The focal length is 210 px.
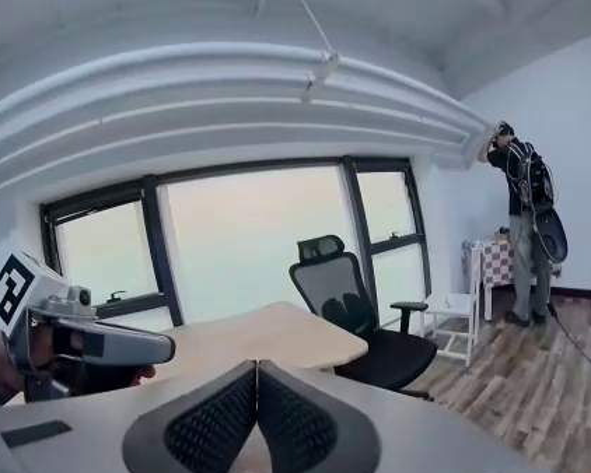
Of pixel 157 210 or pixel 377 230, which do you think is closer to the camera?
pixel 157 210

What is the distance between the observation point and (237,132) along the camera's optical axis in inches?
50.78

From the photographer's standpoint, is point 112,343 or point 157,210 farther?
point 157,210

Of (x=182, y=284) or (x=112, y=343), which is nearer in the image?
(x=112, y=343)

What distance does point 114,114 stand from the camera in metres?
0.818

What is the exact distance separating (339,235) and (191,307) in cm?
137.4

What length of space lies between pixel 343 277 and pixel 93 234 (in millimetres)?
1787

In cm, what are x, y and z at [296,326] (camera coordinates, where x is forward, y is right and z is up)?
(87.1, 1.0, -39.0)

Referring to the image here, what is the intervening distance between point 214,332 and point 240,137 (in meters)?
1.176

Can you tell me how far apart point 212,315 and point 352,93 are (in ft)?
6.048

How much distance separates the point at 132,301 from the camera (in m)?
1.129

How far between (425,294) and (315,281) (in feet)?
6.039

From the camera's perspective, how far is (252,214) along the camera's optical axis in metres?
1.597

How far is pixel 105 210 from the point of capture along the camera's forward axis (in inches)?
45.19

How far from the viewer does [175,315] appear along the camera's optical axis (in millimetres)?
1238

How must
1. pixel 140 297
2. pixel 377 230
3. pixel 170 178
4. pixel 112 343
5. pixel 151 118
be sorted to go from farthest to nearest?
pixel 377 230 → pixel 170 178 → pixel 140 297 → pixel 151 118 → pixel 112 343

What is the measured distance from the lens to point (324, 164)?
190.5cm

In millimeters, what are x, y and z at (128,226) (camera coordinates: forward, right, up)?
(1214, -1159, 103)

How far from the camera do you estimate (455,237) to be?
7.373ft

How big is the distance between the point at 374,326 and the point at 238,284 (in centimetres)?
99.9

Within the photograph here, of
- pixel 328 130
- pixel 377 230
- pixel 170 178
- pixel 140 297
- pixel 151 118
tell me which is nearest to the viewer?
pixel 151 118

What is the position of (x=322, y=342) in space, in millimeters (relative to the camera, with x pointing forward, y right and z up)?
(696, 104, -369)

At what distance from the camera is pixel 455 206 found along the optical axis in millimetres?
2312
